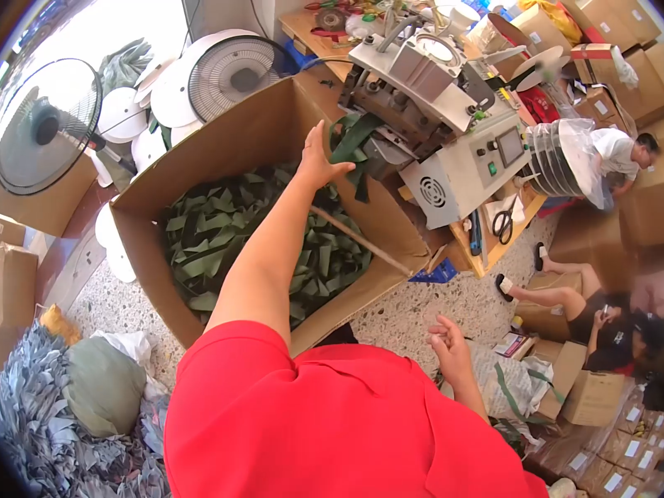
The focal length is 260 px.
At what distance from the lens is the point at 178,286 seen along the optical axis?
65.1 cm

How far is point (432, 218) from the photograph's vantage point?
0.570m

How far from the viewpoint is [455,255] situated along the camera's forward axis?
2.299 feet

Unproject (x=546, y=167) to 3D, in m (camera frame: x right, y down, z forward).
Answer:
(0.724, -0.290, 0.613)

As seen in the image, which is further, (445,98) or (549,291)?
(549,291)

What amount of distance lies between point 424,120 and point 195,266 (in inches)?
25.08

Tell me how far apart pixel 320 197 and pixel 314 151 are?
508mm

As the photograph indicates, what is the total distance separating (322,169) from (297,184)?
0.205 ft

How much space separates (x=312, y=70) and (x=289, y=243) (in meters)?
0.702

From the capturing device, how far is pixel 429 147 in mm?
401

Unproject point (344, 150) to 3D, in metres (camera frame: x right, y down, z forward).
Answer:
(0.025, -0.217, 0.537)

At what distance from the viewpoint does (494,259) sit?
64.8 centimetres

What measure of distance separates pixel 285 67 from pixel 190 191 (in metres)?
0.642

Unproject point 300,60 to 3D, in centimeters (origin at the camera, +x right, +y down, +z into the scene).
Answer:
(-13.0, -70.7, 76.5)

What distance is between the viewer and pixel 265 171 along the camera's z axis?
104.6 centimetres

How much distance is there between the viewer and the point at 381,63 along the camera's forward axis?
0.903 feet

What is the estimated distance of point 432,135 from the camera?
368mm

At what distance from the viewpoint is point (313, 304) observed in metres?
0.815

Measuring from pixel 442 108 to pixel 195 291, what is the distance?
0.700 meters
